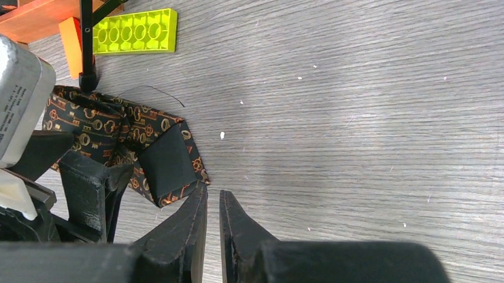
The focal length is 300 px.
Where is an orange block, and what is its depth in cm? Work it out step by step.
Location: (70, 32)
Edges: (68, 18), (78, 76)
Size in the image = √((78 - 68)² + (76 - 18)²) = 59 px
Physical size ≈ 5.5 cm
Distance from the camera = focal length × physical size / size in the image = 300 × 5.5 / 59 = 28.0 cm
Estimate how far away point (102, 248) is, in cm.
3.4
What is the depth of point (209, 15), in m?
0.227
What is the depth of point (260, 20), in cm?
20.7
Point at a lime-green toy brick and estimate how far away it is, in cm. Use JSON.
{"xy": [140, 32], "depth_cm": 25.6}
